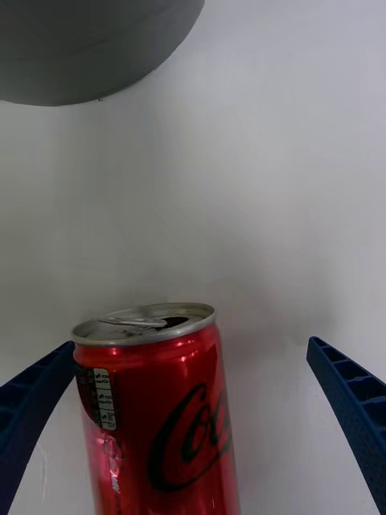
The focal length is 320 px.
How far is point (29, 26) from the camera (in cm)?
8.7
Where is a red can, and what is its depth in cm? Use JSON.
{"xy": [158, 401], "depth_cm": 9.1}
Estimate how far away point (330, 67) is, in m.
0.148
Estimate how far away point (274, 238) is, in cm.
14.8
